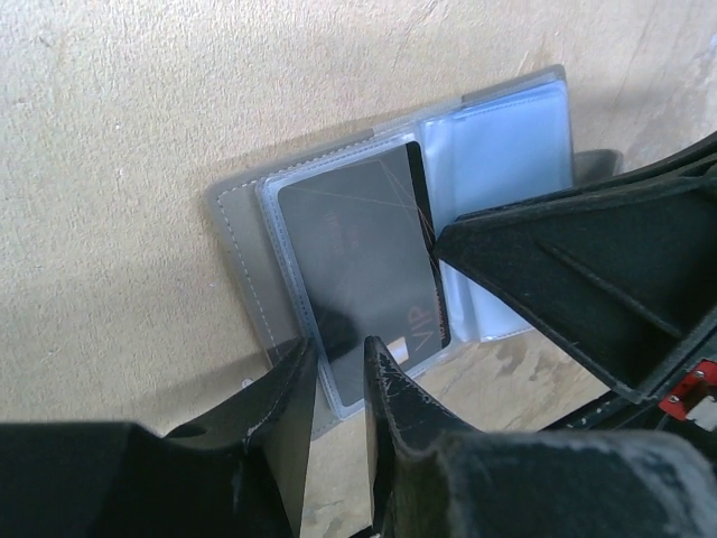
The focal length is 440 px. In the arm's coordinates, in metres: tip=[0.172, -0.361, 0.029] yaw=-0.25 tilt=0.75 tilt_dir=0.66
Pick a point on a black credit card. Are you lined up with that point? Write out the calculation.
Black credit card: at (359, 269)
Going straight down, the gripper lands at: (329, 337)
Gap right in the image ≈ 0.012 m
Gap up in the image ≈ 0.024 m
Image right, in the arm's axes = (cos(yaw), sin(yaw)) = (cos(-0.25), sin(-0.25)) = (0.969, -0.247)
Image up, in the arm's axes = (-sin(yaw), cos(yaw)) = (0.247, 0.969)
Move = gap right × image right + gap up × image up = 0.012 × (0.969, -0.247) + 0.024 × (0.247, 0.969) = (0.018, 0.020) m
New position = tip + move = (0.172, -0.361) + (0.018, 0.020) = (0.190, -0.341) m
Distance to move = √(0.018² + 0.020²) = 0.027 m
Lined up (within 0.02 m)? 0.027 ≥ 0.02, so no
